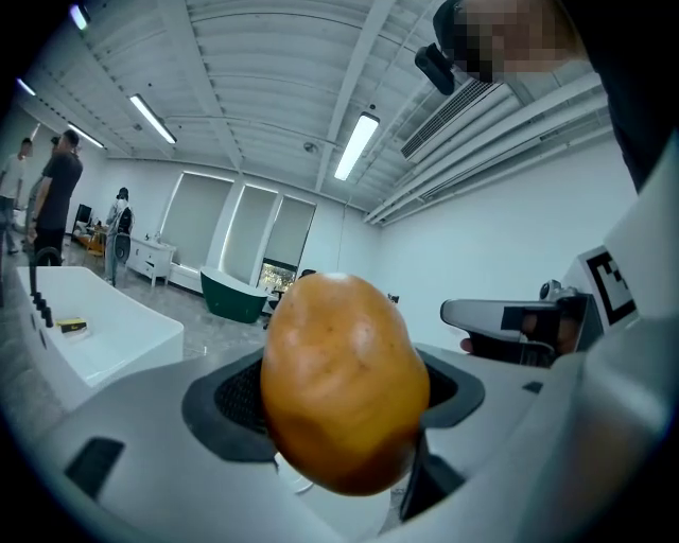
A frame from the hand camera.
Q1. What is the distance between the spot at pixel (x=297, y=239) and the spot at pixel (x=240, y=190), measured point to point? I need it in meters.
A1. The spot at pixel (x=297, y=239) and the spot at pixel (x=240, y=190) are 1.635 meters apart.

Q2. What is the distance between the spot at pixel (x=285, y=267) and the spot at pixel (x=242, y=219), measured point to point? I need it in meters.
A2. The spot at pixel (x=285, y=267) and the spot at pixel (x=242, y=219) are 1.371 meters apart.

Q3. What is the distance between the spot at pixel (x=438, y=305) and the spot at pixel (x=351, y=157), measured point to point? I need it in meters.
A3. The spot at pixel (x=438, y=305) and the spot at pixel (x=351, y=157) are 1.996 meters apart.

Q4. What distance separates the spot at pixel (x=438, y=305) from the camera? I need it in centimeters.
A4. The range from the camera to the spot at pixel (x=438, y=305) is 158.3 centimeters.

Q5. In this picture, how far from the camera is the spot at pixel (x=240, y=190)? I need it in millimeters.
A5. The spot at pixel (x=240, y=190) is at a depth of 2841 millimeters.

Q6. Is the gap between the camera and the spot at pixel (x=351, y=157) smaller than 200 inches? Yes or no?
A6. Yes.

